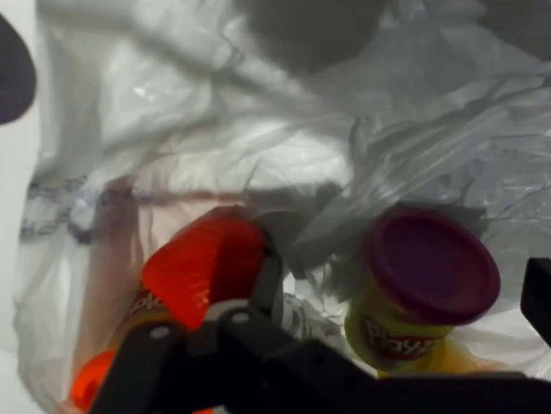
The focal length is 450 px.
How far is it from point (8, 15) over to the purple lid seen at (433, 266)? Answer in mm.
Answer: 168 mm
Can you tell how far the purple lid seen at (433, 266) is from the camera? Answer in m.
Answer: 0.167 m
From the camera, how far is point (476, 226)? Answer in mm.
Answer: 185 mm
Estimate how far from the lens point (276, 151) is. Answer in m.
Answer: 0.169 m
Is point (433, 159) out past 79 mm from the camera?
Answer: Yes
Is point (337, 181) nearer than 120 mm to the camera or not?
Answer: No
